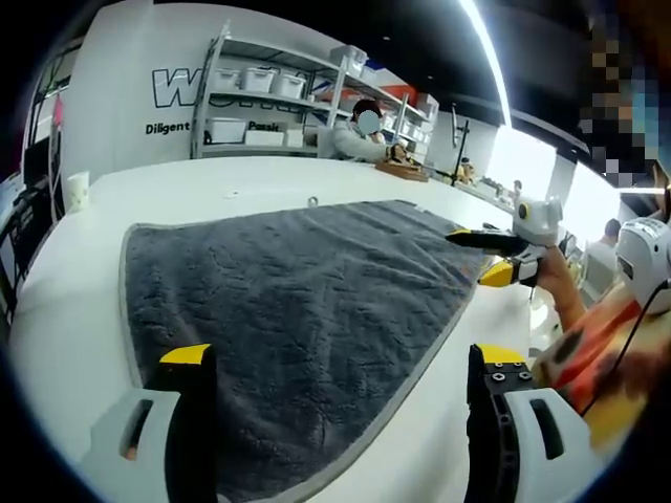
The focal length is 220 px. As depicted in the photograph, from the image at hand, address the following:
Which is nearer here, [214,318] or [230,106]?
[214,318]

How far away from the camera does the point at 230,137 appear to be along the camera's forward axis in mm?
1879

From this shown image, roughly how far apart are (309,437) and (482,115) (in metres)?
6.74

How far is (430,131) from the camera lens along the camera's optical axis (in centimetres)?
429.9

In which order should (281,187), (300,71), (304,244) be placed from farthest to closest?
(300,71), (281,187), (304,244)

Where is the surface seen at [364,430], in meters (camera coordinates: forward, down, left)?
(0.109, 0.116, -0.016)

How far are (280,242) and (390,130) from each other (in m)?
3.76

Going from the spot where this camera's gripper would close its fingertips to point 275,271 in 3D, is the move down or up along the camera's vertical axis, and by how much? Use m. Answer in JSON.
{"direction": "up", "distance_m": 0.027}

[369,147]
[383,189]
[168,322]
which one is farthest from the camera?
[369,147]

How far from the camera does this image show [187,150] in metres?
1.86

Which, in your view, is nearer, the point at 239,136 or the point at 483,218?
the point at 483,218

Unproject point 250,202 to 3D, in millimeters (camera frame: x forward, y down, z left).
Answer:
(406, -95, 177)

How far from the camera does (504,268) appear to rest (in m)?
0.21

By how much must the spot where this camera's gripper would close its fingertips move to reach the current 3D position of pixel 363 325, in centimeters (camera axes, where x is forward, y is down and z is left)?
(7.1, 1.8, -2.4)

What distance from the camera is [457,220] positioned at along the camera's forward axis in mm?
644

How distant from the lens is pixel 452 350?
0.599ft

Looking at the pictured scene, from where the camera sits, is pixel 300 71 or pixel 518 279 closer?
pixel 518 279

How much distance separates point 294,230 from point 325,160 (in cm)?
100.9

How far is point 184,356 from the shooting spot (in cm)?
7.9

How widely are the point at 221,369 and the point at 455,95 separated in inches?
241.38

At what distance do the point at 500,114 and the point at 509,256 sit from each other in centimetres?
624.1

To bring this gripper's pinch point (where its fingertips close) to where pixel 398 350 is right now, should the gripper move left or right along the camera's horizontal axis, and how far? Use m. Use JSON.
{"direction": "right", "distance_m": 0.054}

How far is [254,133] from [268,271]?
2.33 meters

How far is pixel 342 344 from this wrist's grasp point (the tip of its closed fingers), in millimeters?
55

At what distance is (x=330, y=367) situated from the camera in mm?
151

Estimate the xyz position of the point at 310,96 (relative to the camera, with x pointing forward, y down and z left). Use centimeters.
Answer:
(228.1, -192.6, 36.4)

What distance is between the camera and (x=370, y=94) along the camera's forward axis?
3.05m
